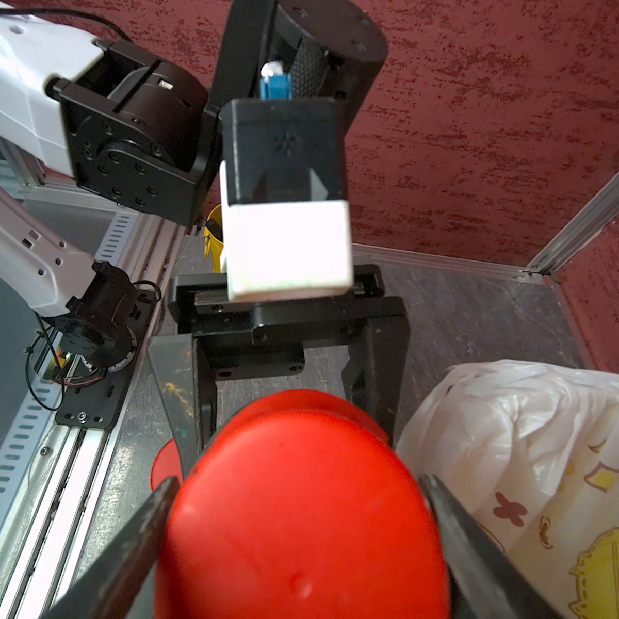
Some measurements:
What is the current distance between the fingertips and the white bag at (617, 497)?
Estimated at 261 mm.
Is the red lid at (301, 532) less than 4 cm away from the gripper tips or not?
yes
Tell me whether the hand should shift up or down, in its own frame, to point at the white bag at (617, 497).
You'd move down.
